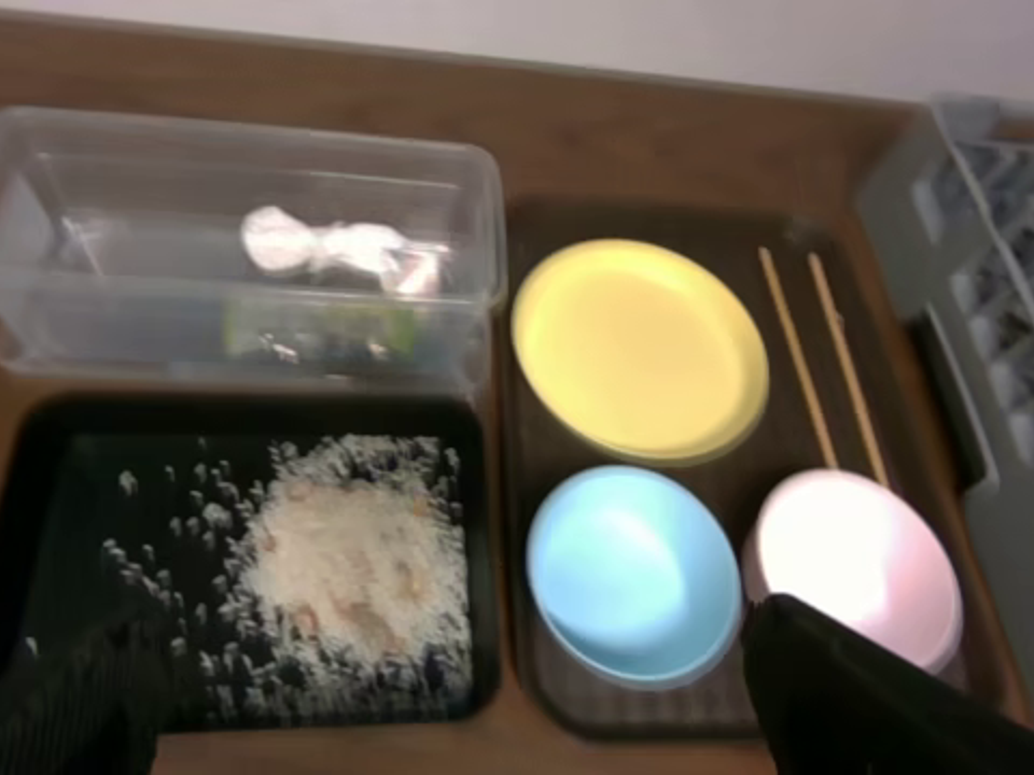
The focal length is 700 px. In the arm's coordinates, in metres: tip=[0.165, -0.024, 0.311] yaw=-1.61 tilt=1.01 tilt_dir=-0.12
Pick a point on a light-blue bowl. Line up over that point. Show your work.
Light-blue bowl: at (632, 571)
Spot straight below the gripper: (370, 763)
Offset right in the picture ~ 0.150 m
Offset up in the picture ~ 0.106 m
Picture right, in the arm's axes = (cos(yaw), sin(yaw)) = (cos(-1.61), sin(-1.61)) = (-0.039, -0.999)
Picture up, in the arm's axes = (-sin(yaw), cos(yaw)) = (0.999, -0.039)
Move = offset right * picture right + offset up * picture up = 0.150 * (-0.039, -0.999) + 0.106 * (0.999, -0.039) = (0.100, -0.154) m
New position = tip + move = (0.165, -0.024) + (0.100, -0.154) = (0.265, -0.178) m
Length of the move = sqrt(0.100**2 + (-0.154)**2) = 0.184 m
Lined up to begin with (within 0.02 m)? 0.184 >= 0.02, so no
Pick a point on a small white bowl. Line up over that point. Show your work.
Small white bowl: at (843, 547)
Spot straight below the gripper: (370, 763)
Offset right in the picture ~ 0.288 m
Offset up in the picture ~ 0.124 m
Picture right, in the arm's axes = (cos(yaw), sin(yaw)) = (cos(-1.61), sin(-1.61)) = (-0.039, -0.999)
Picture up, in the arm's axes = (-sin(yaw), cos(yaw)) = (0.999, -0.039)
Move = offset right * picture right + offset up * picture up = 0.288 * (-0.039, -0.999) + 0.124 * (0.999, -0.039) = (0.113, -0.293) m
New position = tip + move = (0.165, -0.024) + (0.113, -0.293) = (0.278, -0.317) m
Length of the move = sqrt(0.113**2 + (-0.293)**2) = 0.314 m
Lined up to begin with (within 0.02 m)? 0.314 >= 0.02, so no
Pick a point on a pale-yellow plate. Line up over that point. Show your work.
Pale-yellow plate: at (643, 356)
Spot straight below the gripper: (370, 763)
Offset right in the picture ~ 0.179 m
Offset up in the picture ~ 0.267 m
Picture right, in the arm's axes = (cos(yaw), sin(yaw)) = (cos(-1.61), sin(-1.61)) = (-0.039, -0.999)
Picture up, in the arm's axes = (-sin(yaw), cos(yaw)) = (0.999, -0.039)
Move = offset right * picture right + offset up * picture up = 0.179 * (-0.039, -0.999) + 0.267 * (0.999, -0.039) = (0.260, -0.189) m
New position = tip + move = (0.165, -0.024) + (0.260, -0.189) = (0.425, -0.213) m
Length of the move = sqrt(0.260**2 + (-0.189)**2) = 0.321 m
Lined up to begin with (within 0.02 m)? 0.321 >= 0.02, so no
